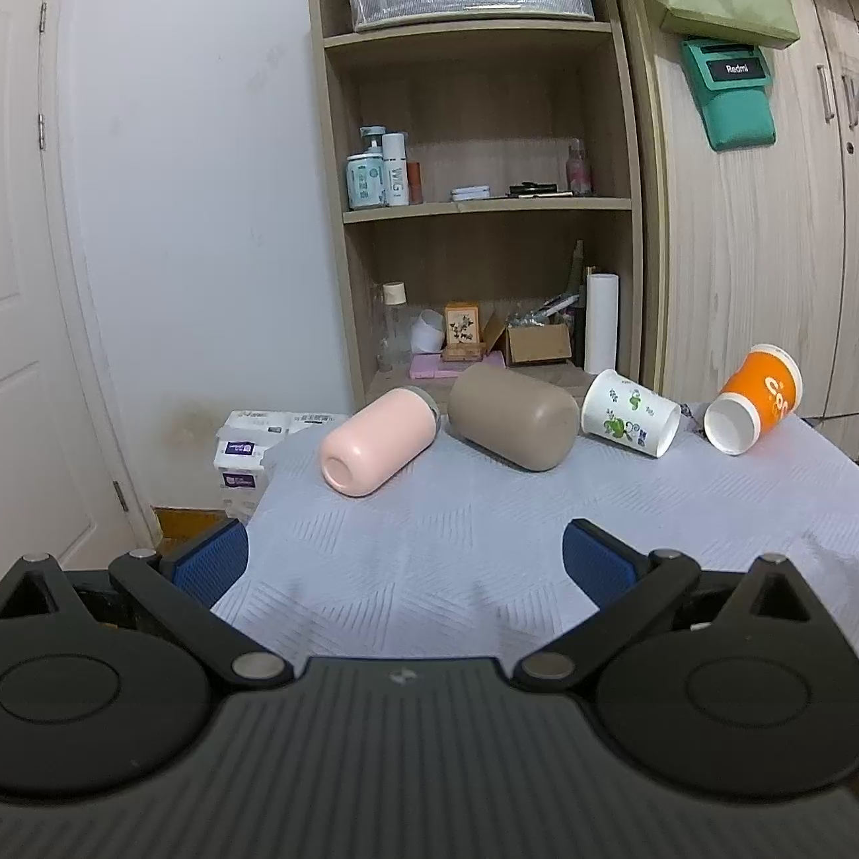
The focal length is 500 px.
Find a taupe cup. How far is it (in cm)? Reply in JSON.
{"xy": [512, 418], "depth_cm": 40.5}
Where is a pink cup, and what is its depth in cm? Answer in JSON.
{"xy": [378, 441], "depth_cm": 40.3}
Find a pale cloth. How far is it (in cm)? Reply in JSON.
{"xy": [459, 529], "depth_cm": 35.6}
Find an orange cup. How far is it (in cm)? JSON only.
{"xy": [754, 400], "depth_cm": 38.1}
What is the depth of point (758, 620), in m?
0.059
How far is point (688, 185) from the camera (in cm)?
58.1
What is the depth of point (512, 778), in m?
0.041
